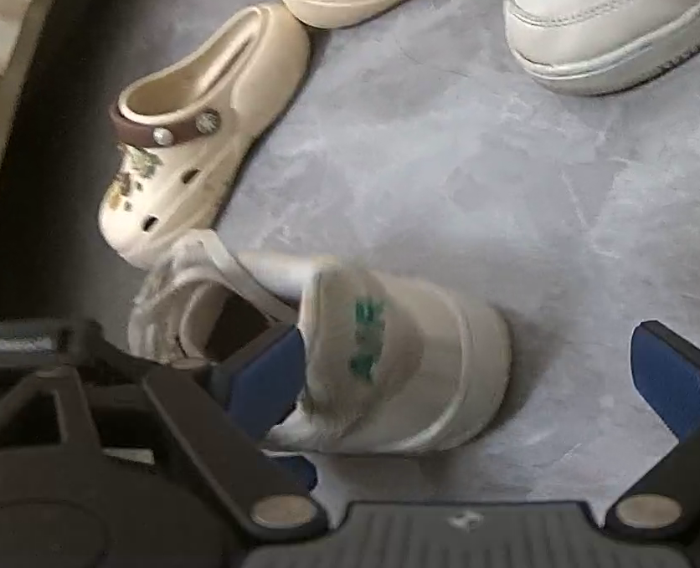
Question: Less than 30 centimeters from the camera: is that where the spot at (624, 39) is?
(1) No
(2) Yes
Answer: 2

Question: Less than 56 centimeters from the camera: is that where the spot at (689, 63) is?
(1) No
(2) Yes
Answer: 2

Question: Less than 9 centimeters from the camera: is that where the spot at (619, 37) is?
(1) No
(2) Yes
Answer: 1

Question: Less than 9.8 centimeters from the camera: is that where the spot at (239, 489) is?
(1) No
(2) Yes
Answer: 2

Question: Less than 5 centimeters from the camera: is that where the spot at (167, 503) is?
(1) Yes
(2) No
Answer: 2

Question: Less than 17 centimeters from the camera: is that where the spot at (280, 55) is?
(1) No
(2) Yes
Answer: 1

